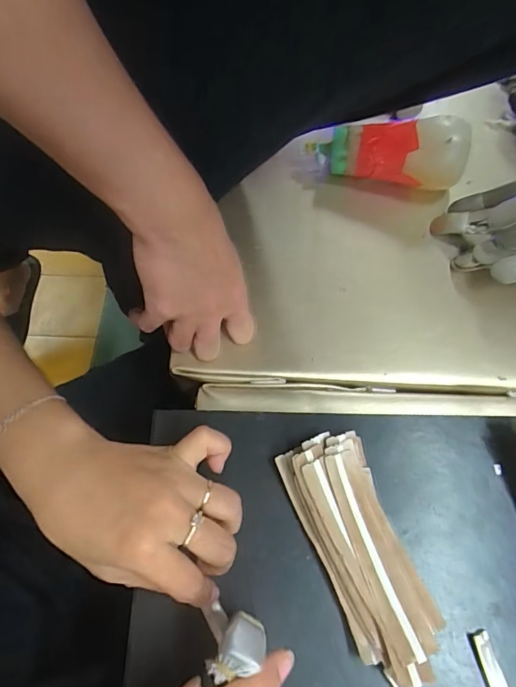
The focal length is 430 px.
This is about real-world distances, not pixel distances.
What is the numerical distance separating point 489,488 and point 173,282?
0.27 m

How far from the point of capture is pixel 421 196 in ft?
1.43

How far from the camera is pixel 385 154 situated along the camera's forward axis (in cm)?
41.5

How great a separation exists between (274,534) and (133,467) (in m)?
0.11

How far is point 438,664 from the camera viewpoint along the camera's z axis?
0.26 m

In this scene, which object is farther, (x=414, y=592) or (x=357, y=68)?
(x=414, y=592)

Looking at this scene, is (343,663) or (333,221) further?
(333,221)

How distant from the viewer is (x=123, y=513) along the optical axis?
0.23 m

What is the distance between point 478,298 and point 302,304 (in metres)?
0.16

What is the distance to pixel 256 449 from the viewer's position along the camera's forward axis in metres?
0.32

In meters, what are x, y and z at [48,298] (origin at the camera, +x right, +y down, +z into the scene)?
(-0.598, -0.127, 1.231)

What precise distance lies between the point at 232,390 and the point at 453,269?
0.24 metres

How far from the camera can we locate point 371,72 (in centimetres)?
23.5

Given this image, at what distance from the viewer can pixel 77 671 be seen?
362 mm

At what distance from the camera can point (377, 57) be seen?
218 millimetres

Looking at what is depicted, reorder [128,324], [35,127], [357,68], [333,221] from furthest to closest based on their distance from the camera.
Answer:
1. [128,324]
2. [333,221]
3. [357,68]
4. [35,127]

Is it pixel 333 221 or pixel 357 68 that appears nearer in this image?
pixel 357 68

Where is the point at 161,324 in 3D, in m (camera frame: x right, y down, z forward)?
(-0.075, -0.015, 0.334)

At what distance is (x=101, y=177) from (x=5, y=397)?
0.16 meters

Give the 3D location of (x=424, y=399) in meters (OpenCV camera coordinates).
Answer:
(0.141, 0.048, 0.364)

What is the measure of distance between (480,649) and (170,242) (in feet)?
1.03

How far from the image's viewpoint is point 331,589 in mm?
276

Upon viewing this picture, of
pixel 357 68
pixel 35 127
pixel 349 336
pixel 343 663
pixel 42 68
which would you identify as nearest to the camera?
pixel 42 68
